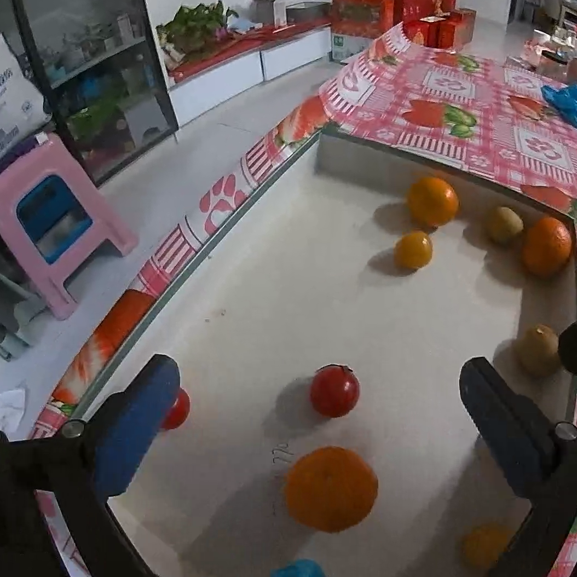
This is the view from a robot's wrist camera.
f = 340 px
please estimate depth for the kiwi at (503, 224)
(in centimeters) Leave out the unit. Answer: 20.8
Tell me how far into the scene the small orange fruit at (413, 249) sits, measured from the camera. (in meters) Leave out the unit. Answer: 0.200
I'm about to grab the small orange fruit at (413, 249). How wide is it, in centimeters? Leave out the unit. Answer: 2.4
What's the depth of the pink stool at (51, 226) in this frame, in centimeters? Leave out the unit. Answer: 96.3
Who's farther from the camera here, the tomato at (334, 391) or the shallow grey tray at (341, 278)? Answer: shallow grey tray
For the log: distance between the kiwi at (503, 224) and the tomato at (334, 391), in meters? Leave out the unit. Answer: 0.161
